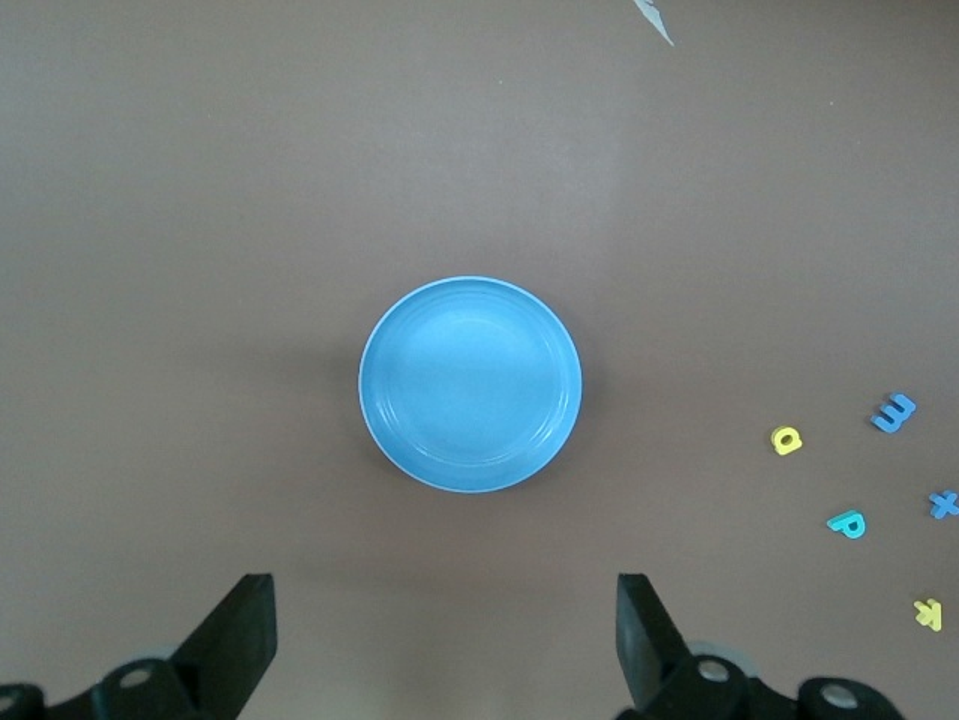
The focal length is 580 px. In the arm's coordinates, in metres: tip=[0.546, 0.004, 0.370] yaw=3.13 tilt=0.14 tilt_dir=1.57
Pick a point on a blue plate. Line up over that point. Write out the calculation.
Blue plate: pixel (471, 383)
Going straight down, the gripper lands at: (471, 341)
Offset right in the picture ≈ -0.002 m
Offset up in the picture ≈ -0.038 m
Picture right, in the arm's axes = (cos(yaw), sin(yaw)) = (cos(3.13), sin(3.13)) = (-1.000, 0.012)
Picture up, in the arm's axes = (-sin(yaw), cos(yaw)) = (-0.012, -1.000)
Move = offset right × picture right + offset up × picture up = -0.002 × (-1.000, 0.012) + (-0.038) × (-0.012, -1.000) = (0.002, 0.038) m
New position = tip + move = (0.546, 0.004) + (0.002, 0.038) = (0.548, 0.042) m
Length of the move = √(0.002² + 0.038²) = 0.038 m
Lined up already (within 0.02 m)? 0.038 ≥ 0.02, so no
